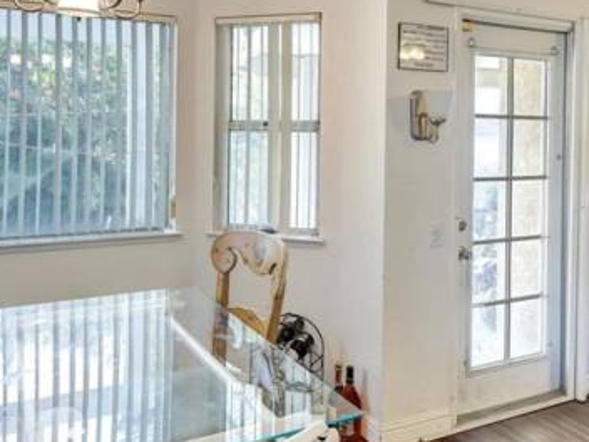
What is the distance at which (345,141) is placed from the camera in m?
2.80

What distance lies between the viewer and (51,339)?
2.06 m

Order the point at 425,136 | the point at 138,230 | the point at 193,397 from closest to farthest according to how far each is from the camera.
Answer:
the point at 193,397, the point at 425,136, the point at 138,230

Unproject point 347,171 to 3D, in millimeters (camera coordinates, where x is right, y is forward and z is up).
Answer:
(264, 2803, 261)

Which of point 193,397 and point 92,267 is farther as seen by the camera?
point 92,267

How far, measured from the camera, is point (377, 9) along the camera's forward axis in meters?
2.48

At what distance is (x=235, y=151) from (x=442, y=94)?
1172 mm

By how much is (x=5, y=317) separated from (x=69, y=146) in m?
0.94

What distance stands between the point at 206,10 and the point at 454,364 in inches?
87.6

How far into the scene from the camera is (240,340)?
6.83ft

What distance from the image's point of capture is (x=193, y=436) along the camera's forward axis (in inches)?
57.6

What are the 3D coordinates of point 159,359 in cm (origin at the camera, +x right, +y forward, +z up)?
(-44, 191, -43)

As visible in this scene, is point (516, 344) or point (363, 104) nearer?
point (363, 104)

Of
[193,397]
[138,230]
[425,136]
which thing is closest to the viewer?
[193,397]

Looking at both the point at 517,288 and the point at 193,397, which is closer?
the point at 193,397

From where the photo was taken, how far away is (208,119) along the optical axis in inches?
119

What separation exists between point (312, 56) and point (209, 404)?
1.88 metres

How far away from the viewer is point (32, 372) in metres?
1.79

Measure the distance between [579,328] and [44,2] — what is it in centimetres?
309

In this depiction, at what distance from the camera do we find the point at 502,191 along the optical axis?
3.01 metres

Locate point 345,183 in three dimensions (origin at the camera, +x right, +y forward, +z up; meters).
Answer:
(0.26, 2.83, 0.20)

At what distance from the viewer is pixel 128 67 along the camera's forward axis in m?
2.87

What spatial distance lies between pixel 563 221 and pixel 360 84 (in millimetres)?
1472
